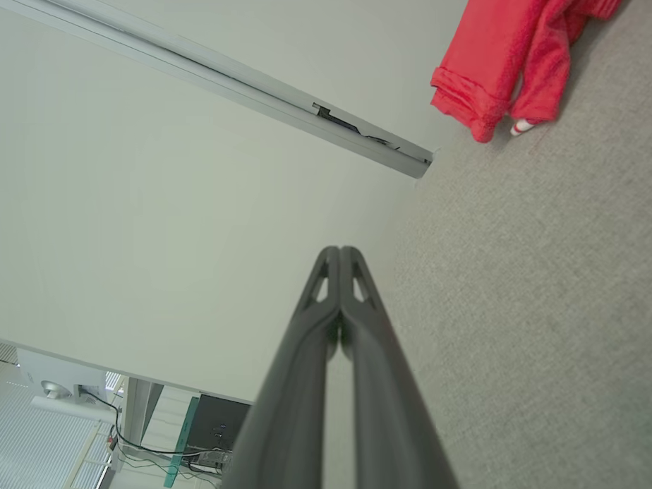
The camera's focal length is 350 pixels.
Taking point (554, 447) as the reference, how far behind it is point (368, 5) in depth? Use a full sentence. Answer: The depth of point (368, 5) exceeds that of point (554, 447) by 395 mm.
what is distance of point (566, 216) to the camera
Use a full sentence. Answer: From the lens, point (566, 216) is about 186 mm away.
Do you think point (386, 124) or point (108, 296) is closer to the camera? Use a full sentence. Answer: Between point (386, 124) and point (108, 296), the one more in the foreground is point (386, 124).
Is point (31, 157) more distant from the camera than 1000 mm? Reply YES or NO. Answer: NO
